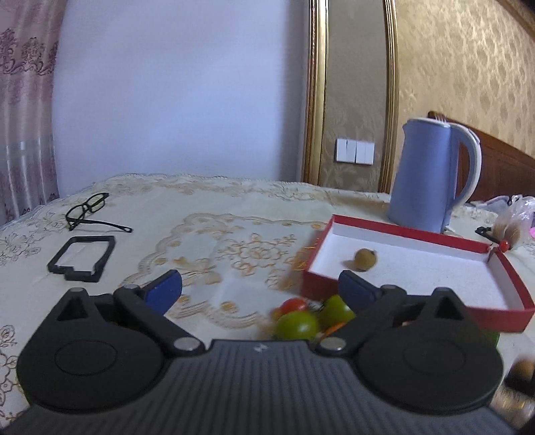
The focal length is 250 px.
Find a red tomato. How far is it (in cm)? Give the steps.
Location: (296, 304)
Opposite edges: (279, 307), (306, 302)
Apparent span = √((306 − 279)² + (307 − 302)²) = 27 px
Actual span ≈ 2.5 cm
Distance = focal length × actual span / apparent span = 250 × 2.5 / 27 = 23.1 cm
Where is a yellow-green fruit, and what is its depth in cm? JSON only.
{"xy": [364, 260], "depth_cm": 29.8}
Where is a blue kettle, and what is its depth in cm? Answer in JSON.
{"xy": [424, 200], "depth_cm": 42.1}
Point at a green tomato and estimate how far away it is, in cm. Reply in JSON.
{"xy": [296, 325], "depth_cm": 18.4}
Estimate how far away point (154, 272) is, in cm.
28.3
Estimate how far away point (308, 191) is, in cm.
67.5
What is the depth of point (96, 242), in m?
0.34
